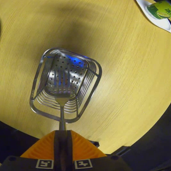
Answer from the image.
How far are pixel (85, 122) and the round wooden table at (132, 77) from each other?
[1] 112 millimetres [2] 175 millimetres [3] 72 millimetres
-> 2
Find the depth of the round wooden table at (132, 77).
[1] 237 millimetres [2] 74 millimetres [3] 161 millimetres [4] 109 millimetres
-> 1
I'd like the distance from the camera to pixel (95, 30).
[1] 327 millimetres [2] 198 millimetres
-> 2
